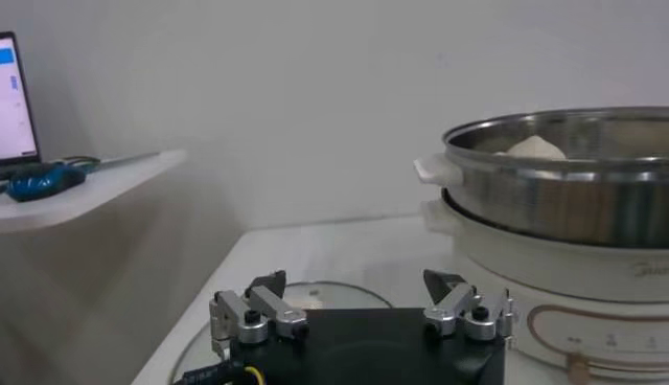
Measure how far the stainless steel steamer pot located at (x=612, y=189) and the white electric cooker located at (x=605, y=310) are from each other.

around 11.1 centimeters

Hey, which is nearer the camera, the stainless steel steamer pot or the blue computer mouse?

the stainless steel steamer pot

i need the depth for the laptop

around 64.6 centimeters

